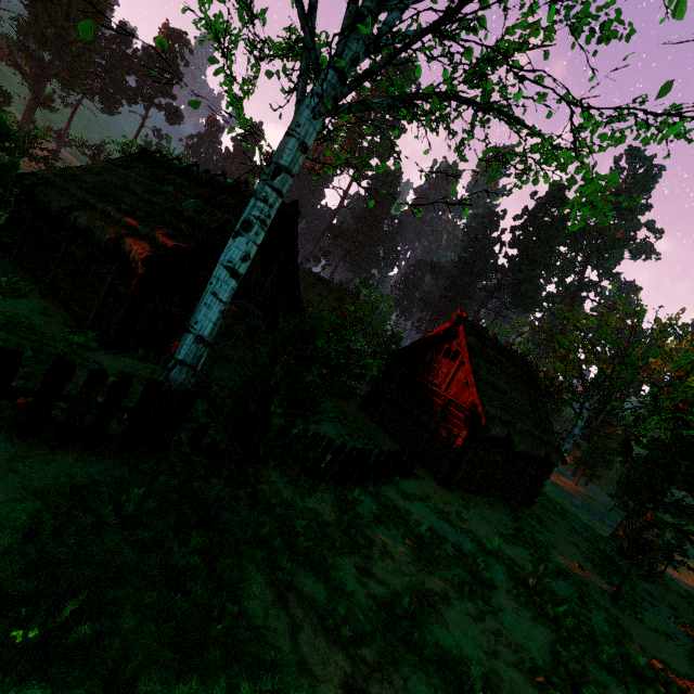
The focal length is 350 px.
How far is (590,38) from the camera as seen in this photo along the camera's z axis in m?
5.41

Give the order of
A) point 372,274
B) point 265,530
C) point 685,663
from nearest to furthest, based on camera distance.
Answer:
1. point 265,530
2. point 685,663
3. point 372,274

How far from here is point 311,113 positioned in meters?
6.61

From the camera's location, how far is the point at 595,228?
5472 centimetres

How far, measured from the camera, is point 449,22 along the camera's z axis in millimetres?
5195

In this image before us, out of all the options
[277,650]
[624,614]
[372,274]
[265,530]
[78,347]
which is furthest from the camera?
[372,274]

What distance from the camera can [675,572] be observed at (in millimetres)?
30328

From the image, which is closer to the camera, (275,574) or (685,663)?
(275,574)

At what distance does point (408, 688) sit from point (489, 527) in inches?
400

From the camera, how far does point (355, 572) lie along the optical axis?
7.18 m

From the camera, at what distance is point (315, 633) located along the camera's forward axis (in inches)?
191

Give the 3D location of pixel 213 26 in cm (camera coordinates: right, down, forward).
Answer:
(-214, -513, 555)

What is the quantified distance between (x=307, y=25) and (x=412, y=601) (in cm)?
1113

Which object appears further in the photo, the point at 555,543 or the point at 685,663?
the point at 555,543

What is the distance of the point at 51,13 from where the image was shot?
48.4 m

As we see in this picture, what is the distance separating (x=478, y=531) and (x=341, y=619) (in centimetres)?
953

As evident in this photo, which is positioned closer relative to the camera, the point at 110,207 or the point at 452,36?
the point at 452,36

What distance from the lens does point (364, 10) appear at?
630 cm

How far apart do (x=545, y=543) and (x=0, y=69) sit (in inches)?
4363

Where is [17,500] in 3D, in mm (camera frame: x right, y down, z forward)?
(-3890, 1814, 4102)

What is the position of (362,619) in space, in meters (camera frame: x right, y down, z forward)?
(0.27, 4.68, 5.95)

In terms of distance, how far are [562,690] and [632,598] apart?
11.3 m

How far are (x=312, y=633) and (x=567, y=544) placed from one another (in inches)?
694
